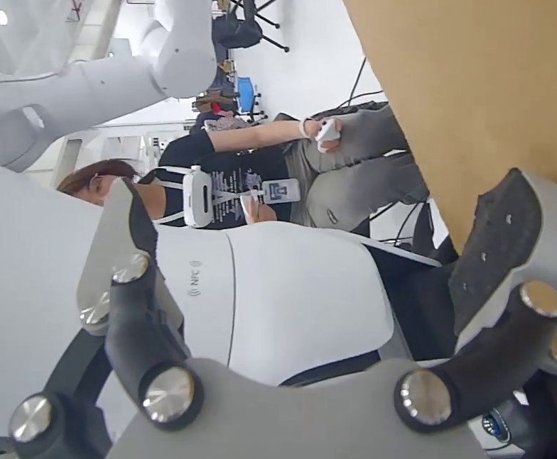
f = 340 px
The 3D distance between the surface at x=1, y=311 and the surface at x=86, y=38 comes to 6398 mm.
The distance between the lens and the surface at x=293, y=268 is 389 mm.
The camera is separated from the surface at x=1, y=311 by 290 mm.
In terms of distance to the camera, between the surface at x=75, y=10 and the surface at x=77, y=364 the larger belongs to the surface at x=75, y=10.
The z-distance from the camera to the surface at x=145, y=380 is 71 mm.
